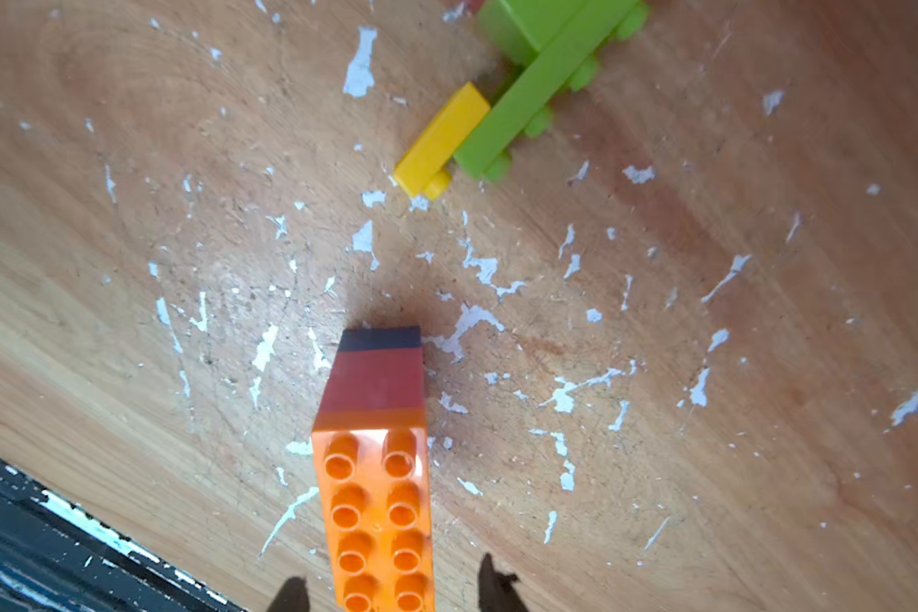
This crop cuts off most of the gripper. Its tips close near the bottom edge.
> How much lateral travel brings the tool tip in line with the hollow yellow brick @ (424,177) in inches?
0.3 inches to the right
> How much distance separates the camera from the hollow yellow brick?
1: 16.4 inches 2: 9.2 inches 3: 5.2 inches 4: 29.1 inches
3
